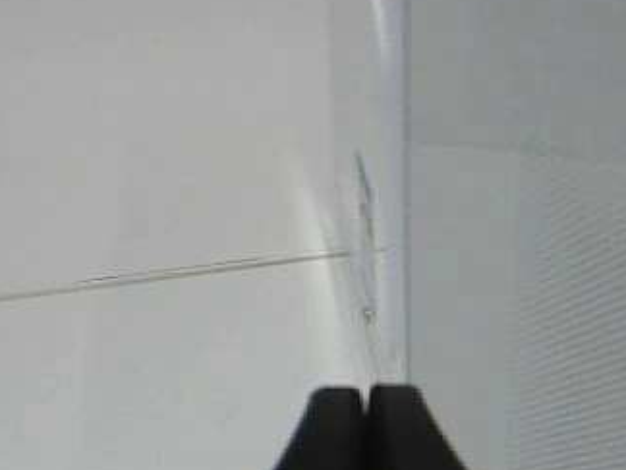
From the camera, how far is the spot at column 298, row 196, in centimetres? 62
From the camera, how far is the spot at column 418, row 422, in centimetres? 11
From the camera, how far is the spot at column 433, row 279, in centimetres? 27
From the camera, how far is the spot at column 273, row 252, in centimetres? 56
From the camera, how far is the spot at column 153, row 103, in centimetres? 75
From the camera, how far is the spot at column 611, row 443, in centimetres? 23
